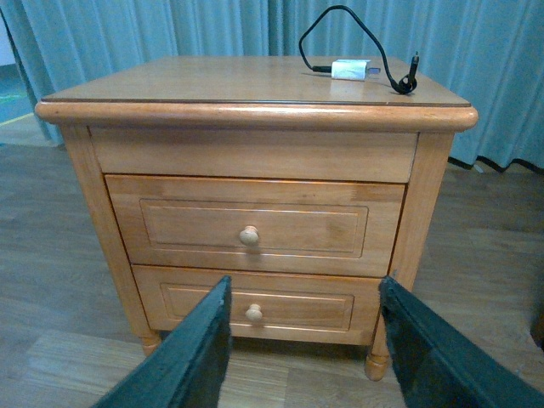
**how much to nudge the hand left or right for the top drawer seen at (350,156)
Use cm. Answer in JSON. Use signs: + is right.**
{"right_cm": 7.7}

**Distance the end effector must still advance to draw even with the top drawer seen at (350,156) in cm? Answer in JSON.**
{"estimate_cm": 27.6}

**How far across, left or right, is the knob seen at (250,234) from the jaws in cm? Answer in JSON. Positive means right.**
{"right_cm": -3.7}

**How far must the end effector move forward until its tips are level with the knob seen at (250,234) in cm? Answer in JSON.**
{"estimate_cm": 27.4}

